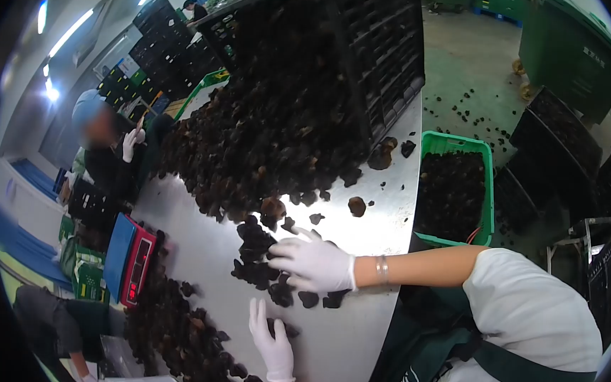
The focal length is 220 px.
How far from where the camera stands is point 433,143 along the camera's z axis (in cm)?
102.4

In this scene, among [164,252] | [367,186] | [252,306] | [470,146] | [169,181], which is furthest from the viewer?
[470,146]

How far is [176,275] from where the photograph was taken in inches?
21.02

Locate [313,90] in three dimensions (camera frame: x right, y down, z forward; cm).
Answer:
(1.6, -22.7, 45.6)

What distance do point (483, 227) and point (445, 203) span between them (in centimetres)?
24.5

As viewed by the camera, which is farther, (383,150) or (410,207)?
(383,150)

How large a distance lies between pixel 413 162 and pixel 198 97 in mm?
1077

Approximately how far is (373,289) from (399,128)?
0.36 meters

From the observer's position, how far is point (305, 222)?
1.494ft

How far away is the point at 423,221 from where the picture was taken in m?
1.00

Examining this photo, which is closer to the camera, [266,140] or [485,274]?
[485,274]

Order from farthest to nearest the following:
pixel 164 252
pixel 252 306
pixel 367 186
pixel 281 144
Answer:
pixel 164 252 > pixel 281 144 > pixel 367 186 > pixel 252 306

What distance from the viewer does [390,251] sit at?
1.207 ft

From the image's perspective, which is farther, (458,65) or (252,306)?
(458,65)

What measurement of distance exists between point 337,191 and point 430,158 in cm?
88.4

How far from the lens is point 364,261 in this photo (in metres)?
0.31

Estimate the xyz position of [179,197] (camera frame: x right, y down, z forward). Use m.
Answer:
(-0.445, 0.024, 0.678)

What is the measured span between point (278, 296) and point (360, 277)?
0.19 meters

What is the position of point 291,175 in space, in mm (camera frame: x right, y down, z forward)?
(-30, -35, 483)

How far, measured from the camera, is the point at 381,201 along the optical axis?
1.372ft

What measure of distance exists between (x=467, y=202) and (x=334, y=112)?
88.2cm

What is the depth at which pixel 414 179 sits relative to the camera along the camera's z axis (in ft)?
1.36

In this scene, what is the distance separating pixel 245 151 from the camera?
50.6cm
